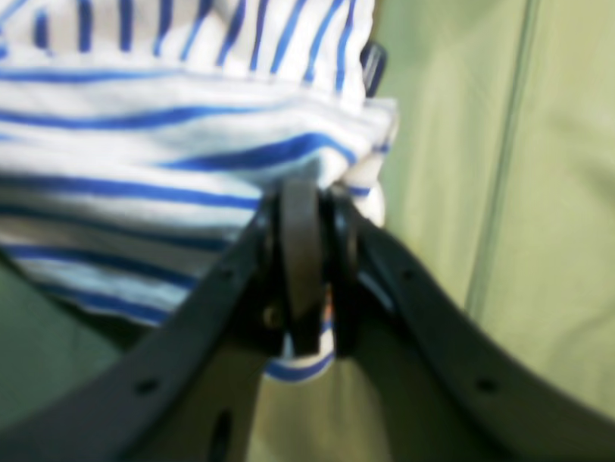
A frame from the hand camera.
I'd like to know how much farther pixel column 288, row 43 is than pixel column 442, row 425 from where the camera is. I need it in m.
0.158 metres
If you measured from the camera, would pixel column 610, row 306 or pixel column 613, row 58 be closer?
pixel column 610, row 306
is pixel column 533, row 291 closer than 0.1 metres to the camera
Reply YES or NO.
NO
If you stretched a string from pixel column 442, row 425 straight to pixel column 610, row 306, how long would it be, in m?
0.207 metres
